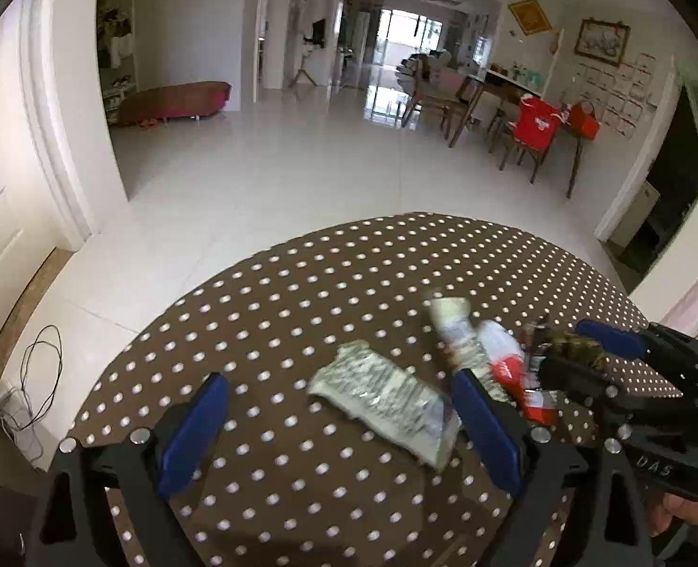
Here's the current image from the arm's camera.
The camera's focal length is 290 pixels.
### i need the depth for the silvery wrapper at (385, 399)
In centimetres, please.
The camera is 12.8 centimetres from the silvery wrapper at (385, 399).

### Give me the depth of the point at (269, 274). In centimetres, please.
The point at (269, 274) sits about 17.6 centimetres away.

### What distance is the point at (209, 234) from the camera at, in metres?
I'd estimate 1.228 metres.

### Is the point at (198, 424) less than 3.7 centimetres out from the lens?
Nope

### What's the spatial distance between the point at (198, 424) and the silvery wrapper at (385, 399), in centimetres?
approx 8.3 centimetres

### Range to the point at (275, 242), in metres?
Its depth is about 1.254 metres.

